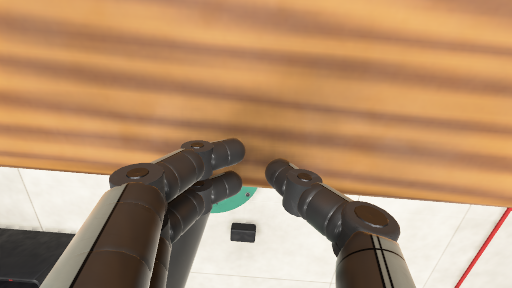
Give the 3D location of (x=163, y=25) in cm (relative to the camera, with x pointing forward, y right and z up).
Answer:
(11.2, -5.1, 6.6)

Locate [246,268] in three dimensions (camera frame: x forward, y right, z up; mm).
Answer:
(1295, -61, -798)

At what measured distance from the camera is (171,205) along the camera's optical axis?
0.093m

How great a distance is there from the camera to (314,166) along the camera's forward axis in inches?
5.59

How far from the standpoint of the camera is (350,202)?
0.281ft

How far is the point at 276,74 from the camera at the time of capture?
12.0cm

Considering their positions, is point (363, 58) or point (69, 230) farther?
point (69, 230)

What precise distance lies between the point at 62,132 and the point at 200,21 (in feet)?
0.392

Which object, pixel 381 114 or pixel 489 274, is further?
pixel 489 274

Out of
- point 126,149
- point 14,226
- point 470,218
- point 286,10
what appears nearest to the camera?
point 286,10

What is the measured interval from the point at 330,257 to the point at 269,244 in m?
0.390

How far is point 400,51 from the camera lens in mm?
114

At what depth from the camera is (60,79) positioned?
124 millimetres

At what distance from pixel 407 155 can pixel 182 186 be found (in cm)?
14.4

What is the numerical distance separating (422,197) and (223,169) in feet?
0.494

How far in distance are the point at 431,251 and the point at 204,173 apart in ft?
5.457

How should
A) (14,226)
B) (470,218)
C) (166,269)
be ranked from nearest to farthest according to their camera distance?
1. (166,269)
2. (470,218)
3. (14,226)

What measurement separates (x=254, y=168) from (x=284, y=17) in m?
0.094

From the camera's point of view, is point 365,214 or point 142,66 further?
point 142,66

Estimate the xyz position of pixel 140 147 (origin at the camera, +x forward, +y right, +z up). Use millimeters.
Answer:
(139, -80, -2)

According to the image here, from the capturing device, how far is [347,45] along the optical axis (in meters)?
0.113

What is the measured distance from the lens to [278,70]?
11.9cm

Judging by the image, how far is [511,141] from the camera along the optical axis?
132 millimetres
